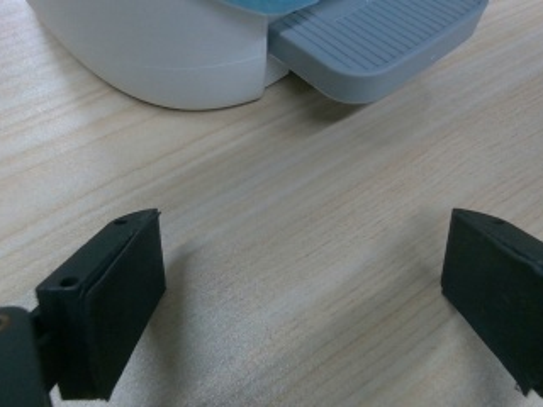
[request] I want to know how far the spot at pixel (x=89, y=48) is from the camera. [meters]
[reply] 0.133 meters
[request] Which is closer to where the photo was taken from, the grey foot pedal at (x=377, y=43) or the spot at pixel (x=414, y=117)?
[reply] The grey foot pedal at (x=377, y=43)
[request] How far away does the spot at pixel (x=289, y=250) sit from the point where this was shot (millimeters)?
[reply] 118 millimeters
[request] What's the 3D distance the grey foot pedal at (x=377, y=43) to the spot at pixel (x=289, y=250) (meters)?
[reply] 0.072 meters
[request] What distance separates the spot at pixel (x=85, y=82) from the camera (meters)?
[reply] 0.152 meters
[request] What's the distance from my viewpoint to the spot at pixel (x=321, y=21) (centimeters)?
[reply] 12.1 centimeters
